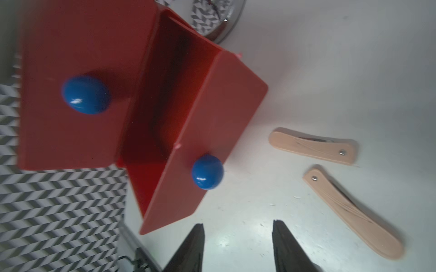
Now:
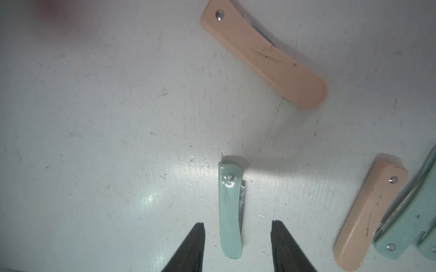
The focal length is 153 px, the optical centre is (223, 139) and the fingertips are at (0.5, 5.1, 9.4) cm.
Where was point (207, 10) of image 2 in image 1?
[307, 174]
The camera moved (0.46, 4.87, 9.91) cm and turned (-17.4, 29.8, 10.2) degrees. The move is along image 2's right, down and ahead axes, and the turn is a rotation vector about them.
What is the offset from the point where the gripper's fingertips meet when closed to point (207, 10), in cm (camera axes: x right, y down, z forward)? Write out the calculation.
Match in image 1: (307, 174)
Lens distortion: small, but non-square pixels can throw off triangulation
Estimated depth ~ 10.4 cm
Right of the camera ~ -1.1 cm
Down from the camera ~ -8.2 cm
Offset = (right, down, depth) - fingertips = (-1.1, -8.2, 10.4) - (0.5, 5.1, 9.4) = (-1.6, -13.3, 1.0) cm
Between the fingers? no
